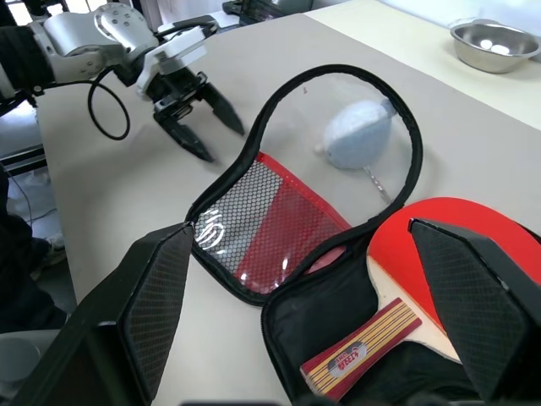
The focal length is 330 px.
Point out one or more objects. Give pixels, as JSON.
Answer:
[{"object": "paddle", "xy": [401, 251]}]

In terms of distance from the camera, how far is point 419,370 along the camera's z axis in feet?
0.72

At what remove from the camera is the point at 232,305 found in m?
0.30

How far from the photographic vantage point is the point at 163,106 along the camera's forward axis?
0.36 m

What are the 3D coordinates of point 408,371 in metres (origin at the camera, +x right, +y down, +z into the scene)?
(0.096, 0.114, 0.221)

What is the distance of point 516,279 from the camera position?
0.07 metres

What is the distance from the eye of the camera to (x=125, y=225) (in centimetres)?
35.9

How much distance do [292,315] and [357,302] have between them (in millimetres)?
53

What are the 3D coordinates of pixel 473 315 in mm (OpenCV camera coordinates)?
(47, 25, 74)

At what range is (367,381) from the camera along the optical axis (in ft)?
0.72

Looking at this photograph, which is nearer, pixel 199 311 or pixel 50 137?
pixel 199 311

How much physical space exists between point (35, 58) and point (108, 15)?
0.265 feet

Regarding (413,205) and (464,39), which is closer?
(413,205)

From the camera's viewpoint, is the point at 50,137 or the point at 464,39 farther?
the point at 464,39

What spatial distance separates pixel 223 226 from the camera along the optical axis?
328mm

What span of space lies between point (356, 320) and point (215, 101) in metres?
0.29

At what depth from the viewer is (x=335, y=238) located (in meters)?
0.30

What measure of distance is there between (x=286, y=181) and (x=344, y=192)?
0.08m
